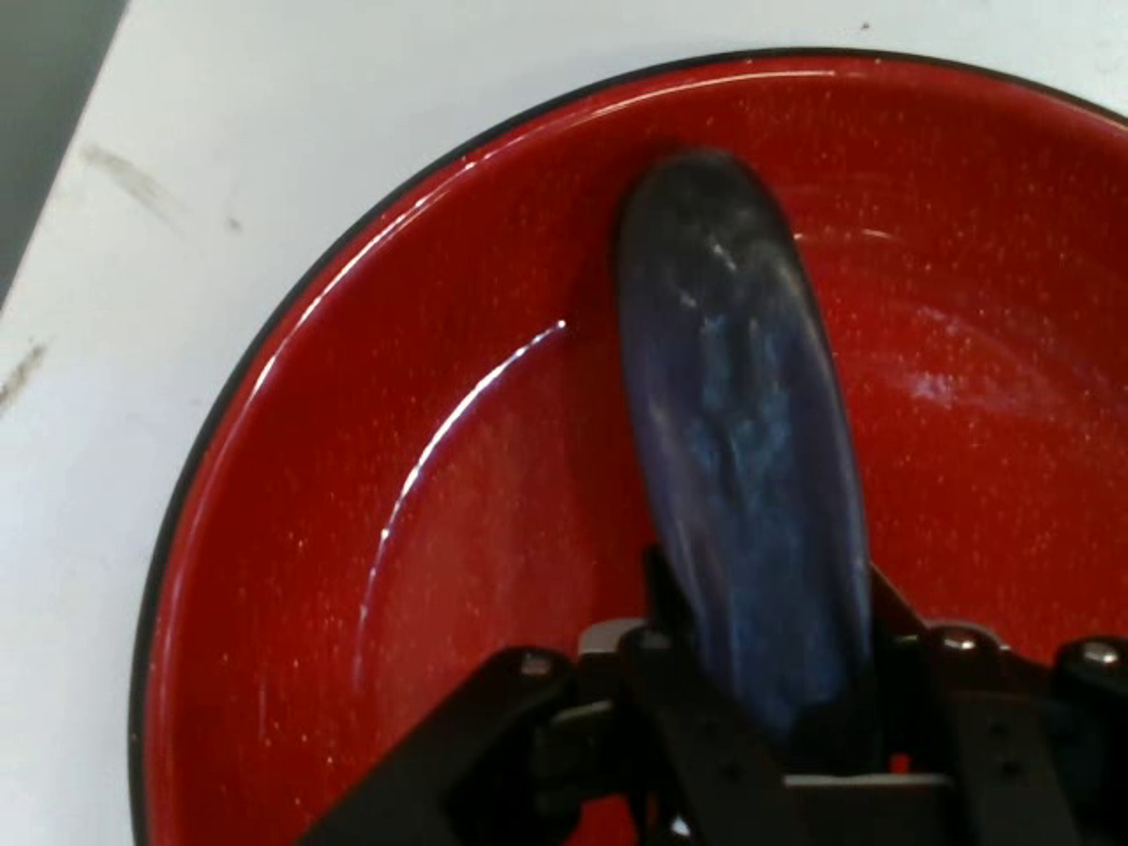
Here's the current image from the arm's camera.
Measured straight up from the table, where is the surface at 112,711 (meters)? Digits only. 0.000
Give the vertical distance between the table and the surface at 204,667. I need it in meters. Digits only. 0.024
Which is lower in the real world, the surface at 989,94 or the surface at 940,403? surface at 940,403
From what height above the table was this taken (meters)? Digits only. 0.223
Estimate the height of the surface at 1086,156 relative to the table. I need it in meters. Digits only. 0.031
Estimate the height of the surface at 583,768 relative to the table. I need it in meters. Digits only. 0.082
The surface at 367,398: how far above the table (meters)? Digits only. 0.015
